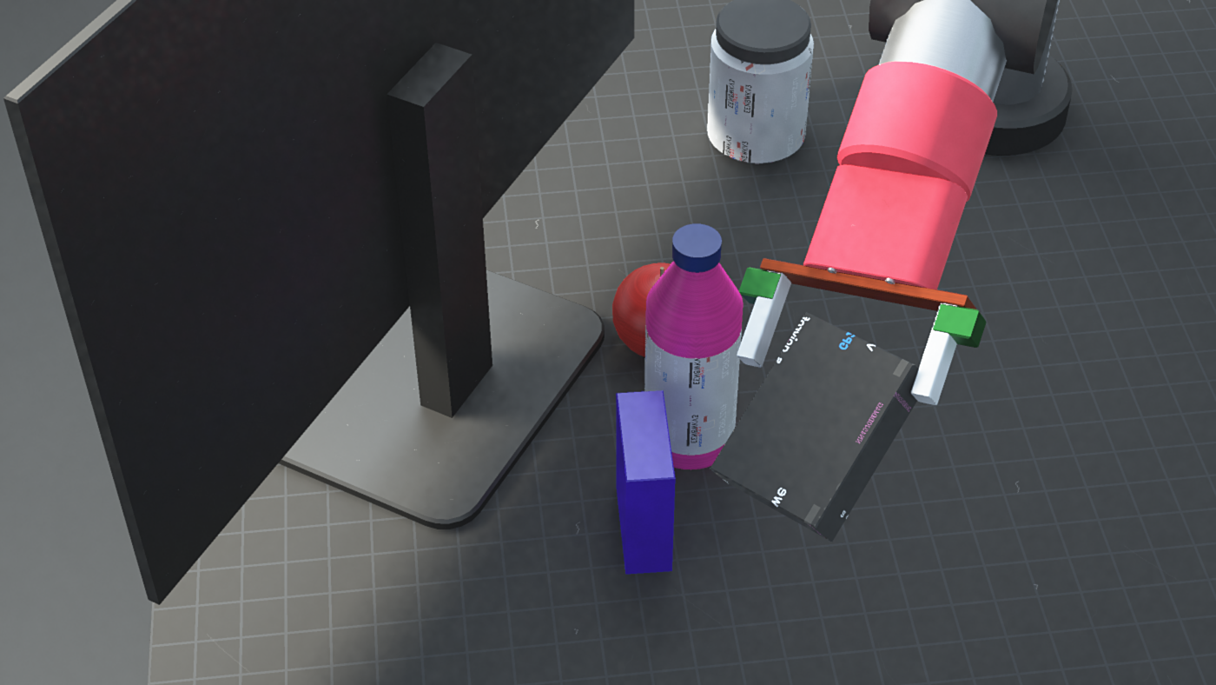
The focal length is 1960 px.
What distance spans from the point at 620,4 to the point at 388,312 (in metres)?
0.321

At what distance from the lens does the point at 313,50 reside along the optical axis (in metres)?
1.049

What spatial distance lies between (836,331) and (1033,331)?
413 millimetres

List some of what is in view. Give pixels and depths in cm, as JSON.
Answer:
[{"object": "bottle", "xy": [695, 347], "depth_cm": 122.0}, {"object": "monitor", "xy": [304, 244], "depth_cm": 111.3}]

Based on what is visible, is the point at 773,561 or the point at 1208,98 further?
the point at 1208,98

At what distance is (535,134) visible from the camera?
4.450 feet

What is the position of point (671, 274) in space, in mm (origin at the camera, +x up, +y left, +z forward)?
(42, -40, 1211)

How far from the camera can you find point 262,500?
1.288m

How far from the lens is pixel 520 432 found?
1.315m

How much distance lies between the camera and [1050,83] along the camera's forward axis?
153.2 cm

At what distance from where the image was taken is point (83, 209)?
2.989 ft

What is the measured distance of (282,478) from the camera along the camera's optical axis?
1301 mm

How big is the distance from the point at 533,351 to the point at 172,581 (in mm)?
349

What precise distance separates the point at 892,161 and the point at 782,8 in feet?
1.535

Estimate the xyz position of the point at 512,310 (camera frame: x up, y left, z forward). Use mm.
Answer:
(23, 68, 1395)

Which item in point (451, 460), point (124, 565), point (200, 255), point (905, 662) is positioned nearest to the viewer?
point (200, 255)

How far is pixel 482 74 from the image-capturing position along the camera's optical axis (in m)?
1.248

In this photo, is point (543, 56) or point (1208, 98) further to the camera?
point (1208, 98)
